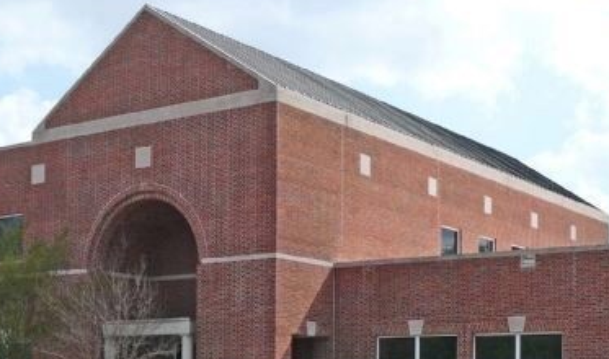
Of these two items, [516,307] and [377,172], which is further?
[377,172]

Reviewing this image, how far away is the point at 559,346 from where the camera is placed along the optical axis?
98.5 ft

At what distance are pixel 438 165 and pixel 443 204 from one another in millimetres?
1329

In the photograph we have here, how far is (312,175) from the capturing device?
33.7 metres

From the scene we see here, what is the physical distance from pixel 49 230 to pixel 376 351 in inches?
438

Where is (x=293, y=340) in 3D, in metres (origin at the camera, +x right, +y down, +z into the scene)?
(-0.32, 4.41, 33.05)

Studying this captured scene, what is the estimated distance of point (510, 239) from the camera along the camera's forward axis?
45.2 m

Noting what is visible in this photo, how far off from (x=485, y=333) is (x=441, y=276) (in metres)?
1.90

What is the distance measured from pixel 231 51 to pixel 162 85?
261 centimetres

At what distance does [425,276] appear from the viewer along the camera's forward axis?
3219 centimetres

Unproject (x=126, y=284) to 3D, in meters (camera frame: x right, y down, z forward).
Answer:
(-5.21, 3.09, 34.96)

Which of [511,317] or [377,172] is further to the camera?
[377,172]

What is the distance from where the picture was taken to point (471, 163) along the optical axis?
42721 millimetres

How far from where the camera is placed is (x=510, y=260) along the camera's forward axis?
101 feet

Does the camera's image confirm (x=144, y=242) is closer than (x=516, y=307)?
No

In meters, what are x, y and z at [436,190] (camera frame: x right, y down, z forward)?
(4.39, 0.35, 40.40)

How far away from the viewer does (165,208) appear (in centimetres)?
3546

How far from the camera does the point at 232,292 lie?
32.4 m

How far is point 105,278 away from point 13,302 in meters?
3.79

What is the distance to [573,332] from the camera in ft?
97.3

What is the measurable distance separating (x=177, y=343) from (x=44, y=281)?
176 inches
